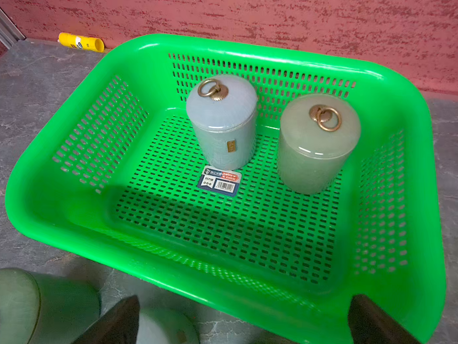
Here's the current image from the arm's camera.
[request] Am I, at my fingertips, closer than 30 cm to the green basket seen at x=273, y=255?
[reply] Yes
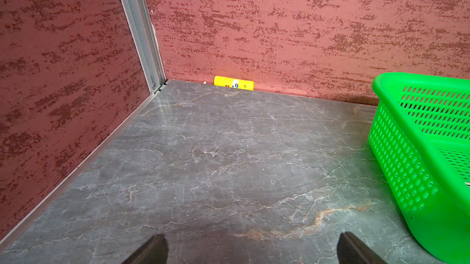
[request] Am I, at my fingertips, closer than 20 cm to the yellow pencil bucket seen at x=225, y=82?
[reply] No
